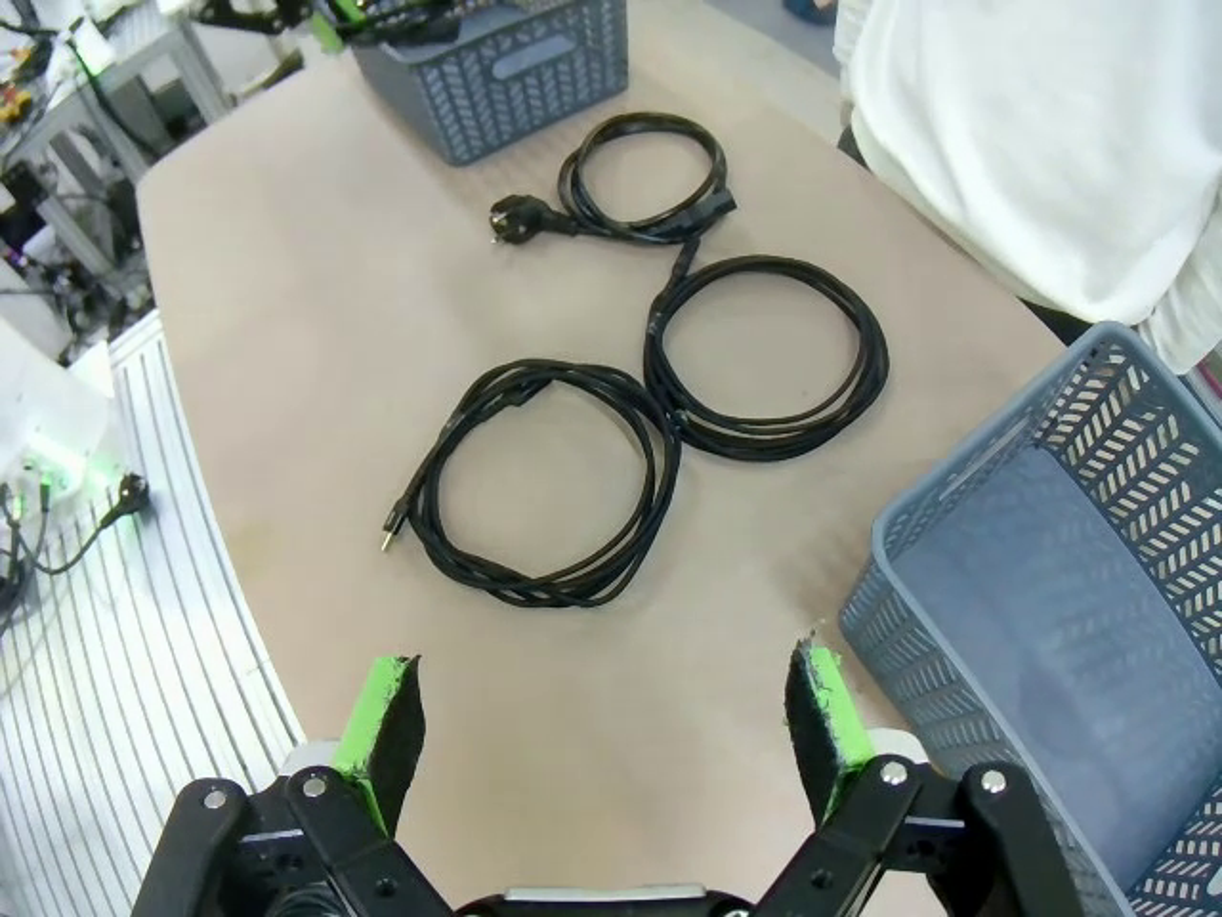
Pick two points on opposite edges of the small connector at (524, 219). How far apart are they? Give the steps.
Real size ≈ 6.4 cm
Endpoints: (489, 219), (571, 219)
Size in the image = 571 - 489 = 82 px
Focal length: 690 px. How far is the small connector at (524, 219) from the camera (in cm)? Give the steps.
Depth = focal length * real size / size in the image = 690 * 6.4 / 82 = 53.9 cm
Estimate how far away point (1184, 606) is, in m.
0.337
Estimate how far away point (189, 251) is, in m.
0.583
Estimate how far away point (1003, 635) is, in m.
0.363
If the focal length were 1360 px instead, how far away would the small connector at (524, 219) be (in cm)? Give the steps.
Depth = focal length * real size / size in the image = 1360 * 6.4 / 82 = 106.1 cm
